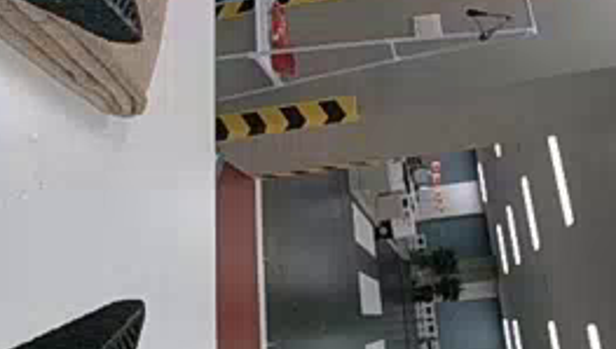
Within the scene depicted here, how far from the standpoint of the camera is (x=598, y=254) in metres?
5.139

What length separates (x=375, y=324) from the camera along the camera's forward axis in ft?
24.609

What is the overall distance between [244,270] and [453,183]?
10980 millimetres

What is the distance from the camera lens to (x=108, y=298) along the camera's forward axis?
0.444 m

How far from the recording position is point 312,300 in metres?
4.411

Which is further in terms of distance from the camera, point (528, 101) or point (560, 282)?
point (560, 282)

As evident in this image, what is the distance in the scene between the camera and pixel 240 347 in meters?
2.870

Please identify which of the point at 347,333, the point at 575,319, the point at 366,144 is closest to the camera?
the point at 366,144

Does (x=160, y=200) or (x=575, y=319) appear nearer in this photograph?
(x=160, y=200)

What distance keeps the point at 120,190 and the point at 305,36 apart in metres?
2.099

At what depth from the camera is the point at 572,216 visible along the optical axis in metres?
5.874

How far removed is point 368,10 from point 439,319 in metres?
11.562

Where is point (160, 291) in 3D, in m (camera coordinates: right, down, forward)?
(-0.147, 0.117, 0.521)

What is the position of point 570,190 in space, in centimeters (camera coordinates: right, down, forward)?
(311.6, 19.6, 581.7)

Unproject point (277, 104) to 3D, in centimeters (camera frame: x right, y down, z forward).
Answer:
(-13.9, -32.9, 239.8)

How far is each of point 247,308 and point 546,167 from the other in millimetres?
5546

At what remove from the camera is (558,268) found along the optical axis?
6.943 m

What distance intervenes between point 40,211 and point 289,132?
211.0 cm

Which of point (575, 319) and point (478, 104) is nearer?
point (478, 104)

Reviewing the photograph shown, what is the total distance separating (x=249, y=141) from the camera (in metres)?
2.565

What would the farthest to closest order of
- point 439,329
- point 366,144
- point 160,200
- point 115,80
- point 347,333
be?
1. point 439,329
2. point 347,333
3. point 366,144
4. point 160,200
5. point 115,80

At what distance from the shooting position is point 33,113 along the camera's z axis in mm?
389

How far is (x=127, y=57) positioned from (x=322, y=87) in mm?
1957
